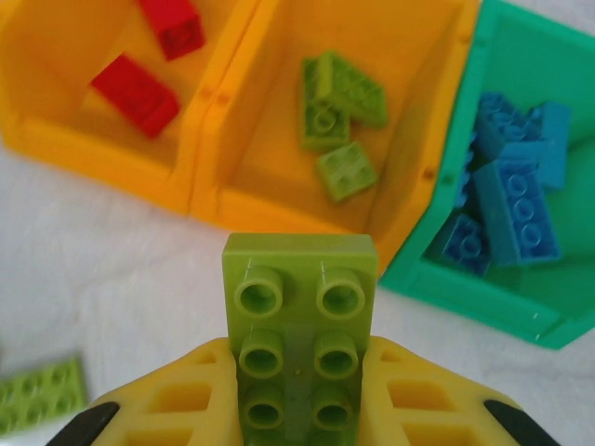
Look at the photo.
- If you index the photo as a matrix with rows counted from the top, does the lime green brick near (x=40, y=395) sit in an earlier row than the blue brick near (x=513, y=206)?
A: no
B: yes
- A
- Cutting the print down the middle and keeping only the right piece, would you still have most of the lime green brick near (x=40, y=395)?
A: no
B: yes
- A
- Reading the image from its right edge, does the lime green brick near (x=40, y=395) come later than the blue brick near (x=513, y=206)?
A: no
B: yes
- B
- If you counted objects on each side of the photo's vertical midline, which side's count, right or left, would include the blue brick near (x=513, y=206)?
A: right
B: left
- A
